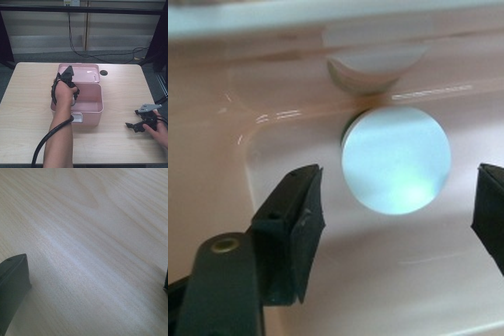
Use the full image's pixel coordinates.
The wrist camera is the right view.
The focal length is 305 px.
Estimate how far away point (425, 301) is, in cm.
18.1
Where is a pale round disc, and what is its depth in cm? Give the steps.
Pixel: (395, 160)
Opposite edges: (342, 161), (450, 161)
Span in the image = 450 - 342 = 108 px
Actual span ~ 3.9 cm
Distance from the camera = focal length * actual span / span in the image = 305 * 3.9 / 108 = 11.0 cm
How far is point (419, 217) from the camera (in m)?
0.172
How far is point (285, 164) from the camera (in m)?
0.158
